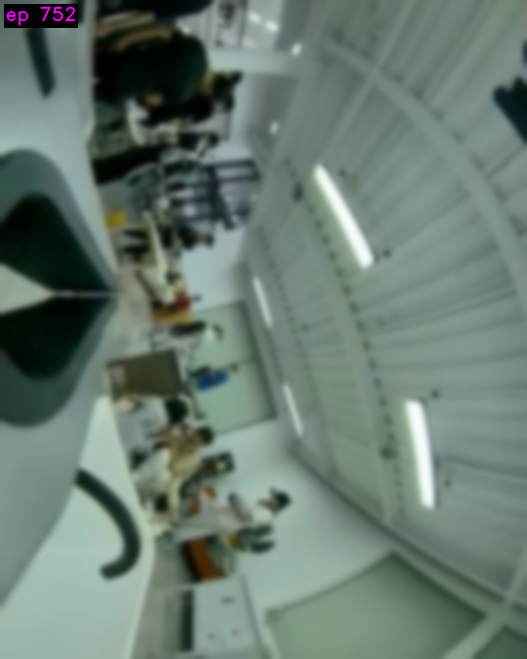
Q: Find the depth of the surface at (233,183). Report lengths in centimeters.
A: 483
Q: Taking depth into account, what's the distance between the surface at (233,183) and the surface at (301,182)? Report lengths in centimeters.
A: 274
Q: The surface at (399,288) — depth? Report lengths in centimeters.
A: 208
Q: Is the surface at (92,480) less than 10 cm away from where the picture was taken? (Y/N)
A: N
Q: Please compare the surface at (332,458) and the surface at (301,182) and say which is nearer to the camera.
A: surface at (301,182)
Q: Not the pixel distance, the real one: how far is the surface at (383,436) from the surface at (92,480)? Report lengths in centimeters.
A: 321
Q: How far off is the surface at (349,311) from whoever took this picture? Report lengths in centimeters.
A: 282
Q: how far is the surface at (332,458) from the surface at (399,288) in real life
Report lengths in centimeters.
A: 384
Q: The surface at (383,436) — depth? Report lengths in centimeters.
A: 265
